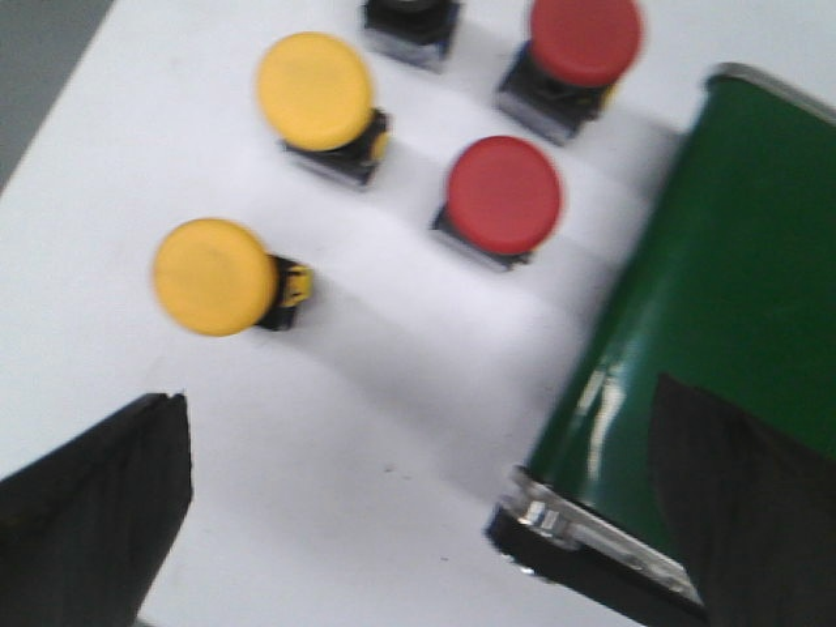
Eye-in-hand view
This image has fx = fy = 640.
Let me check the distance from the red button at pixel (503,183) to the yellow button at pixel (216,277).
Somewhere around 95 mm.

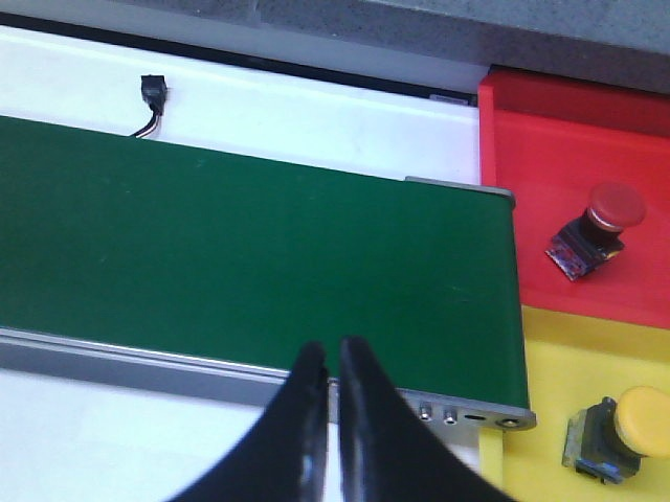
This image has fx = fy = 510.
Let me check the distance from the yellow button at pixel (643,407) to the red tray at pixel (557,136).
Somewhere around 296 mm.

